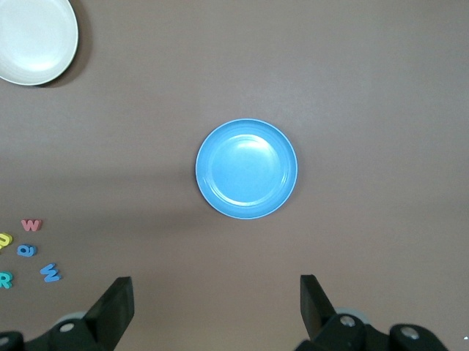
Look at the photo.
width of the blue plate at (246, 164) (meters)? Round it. Around 0.20m across.
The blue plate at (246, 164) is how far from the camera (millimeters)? About 569mm.
